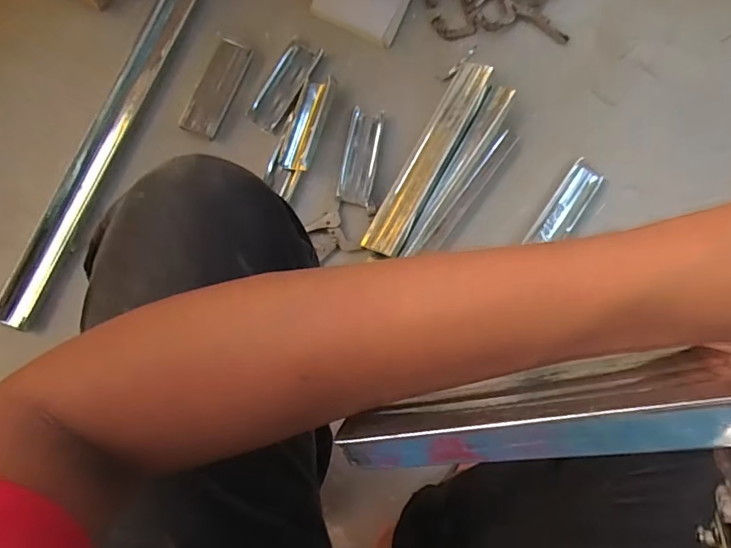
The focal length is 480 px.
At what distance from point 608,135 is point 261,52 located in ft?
1.704

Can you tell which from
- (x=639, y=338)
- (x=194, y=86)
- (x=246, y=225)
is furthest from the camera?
(x=194, y=86)

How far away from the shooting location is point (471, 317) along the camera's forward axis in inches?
5.91

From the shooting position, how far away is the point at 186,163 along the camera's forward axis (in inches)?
10.72

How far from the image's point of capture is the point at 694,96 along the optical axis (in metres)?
0.711

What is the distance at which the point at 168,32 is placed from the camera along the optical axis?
664mm

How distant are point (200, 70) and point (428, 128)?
0.327 metres

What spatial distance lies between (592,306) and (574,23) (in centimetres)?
73.1

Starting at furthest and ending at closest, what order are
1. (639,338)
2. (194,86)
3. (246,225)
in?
(194,86) → (246,225) → (639,338)

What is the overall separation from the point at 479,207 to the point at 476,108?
138 millimetres

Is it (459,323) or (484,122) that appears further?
(484,122)

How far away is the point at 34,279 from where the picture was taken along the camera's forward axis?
61.3 centimetres

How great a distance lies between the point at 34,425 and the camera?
17.0 centimetres

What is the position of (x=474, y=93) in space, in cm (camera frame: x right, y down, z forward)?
(15.4, -25.5, 67.9)

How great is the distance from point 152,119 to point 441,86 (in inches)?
16.24

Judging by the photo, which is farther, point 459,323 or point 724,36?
point 724,36

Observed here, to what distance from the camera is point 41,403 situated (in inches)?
6.69

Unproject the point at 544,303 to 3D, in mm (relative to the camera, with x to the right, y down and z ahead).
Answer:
(53, 9, 143)

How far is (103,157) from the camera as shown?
641 millimetres

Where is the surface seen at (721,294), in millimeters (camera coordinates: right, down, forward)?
(95, 5, 128)

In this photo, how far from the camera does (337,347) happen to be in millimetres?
164

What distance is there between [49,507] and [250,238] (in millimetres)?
150
